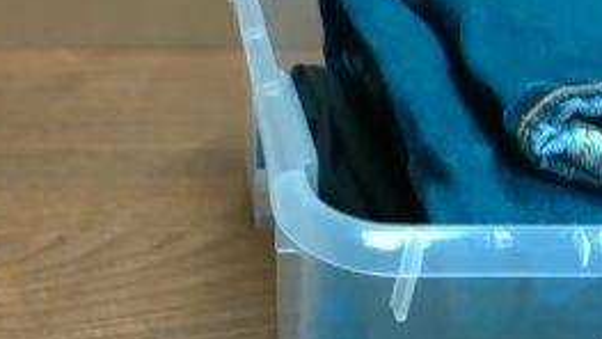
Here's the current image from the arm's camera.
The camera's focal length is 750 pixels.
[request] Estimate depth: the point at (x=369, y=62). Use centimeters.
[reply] 30
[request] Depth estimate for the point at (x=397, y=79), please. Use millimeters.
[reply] 280
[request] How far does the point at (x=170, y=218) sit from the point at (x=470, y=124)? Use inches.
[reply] 8
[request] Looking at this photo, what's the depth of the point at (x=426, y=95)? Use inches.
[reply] 11
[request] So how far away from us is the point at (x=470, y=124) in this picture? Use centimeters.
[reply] 27
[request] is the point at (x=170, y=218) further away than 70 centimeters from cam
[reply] No
